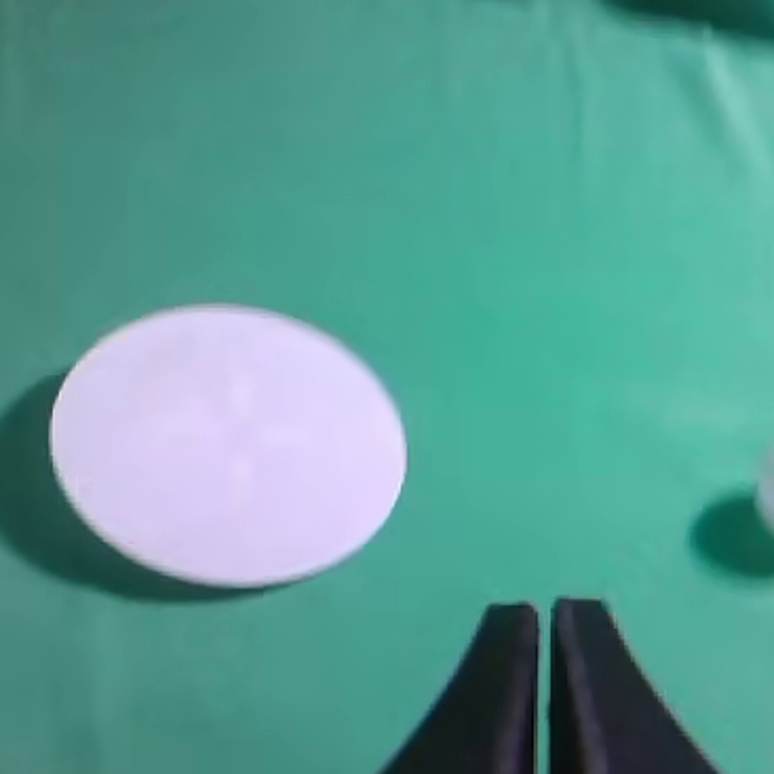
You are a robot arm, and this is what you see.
hand lateral shift for the plate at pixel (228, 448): 11 cm to the left
camera-to-plate distance: 36 cm
